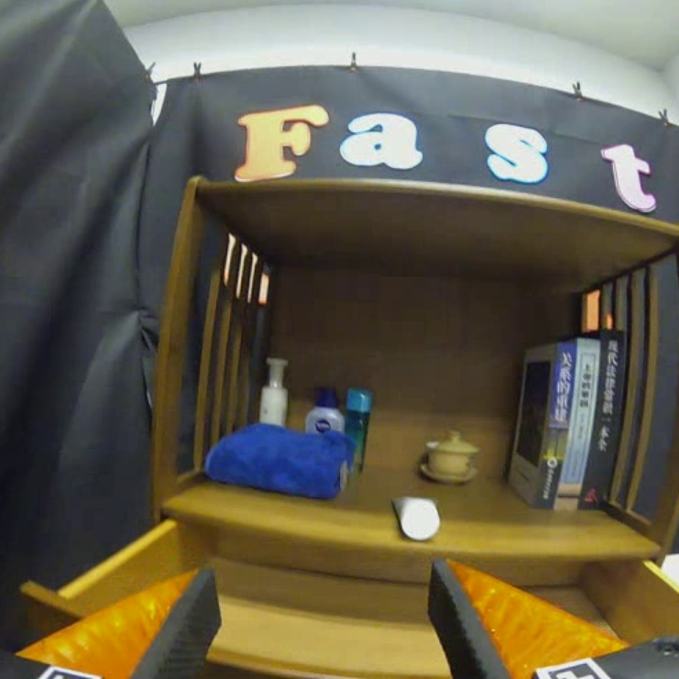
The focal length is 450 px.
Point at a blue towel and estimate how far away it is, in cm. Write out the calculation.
Position in the image: (280, 460)
Edges: (211, 453), (343, 466)
Apparent size = √((343 − 211)² + (466 − 453)²) = 133 px
Real size ≈ 17.1 cm
Depth = focal length × real size ÷ apparent size = 450 × 17.1 ÷ 133 = 57.9 cm
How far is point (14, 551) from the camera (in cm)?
76.9
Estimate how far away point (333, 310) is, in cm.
81.1
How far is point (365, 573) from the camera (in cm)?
51.5
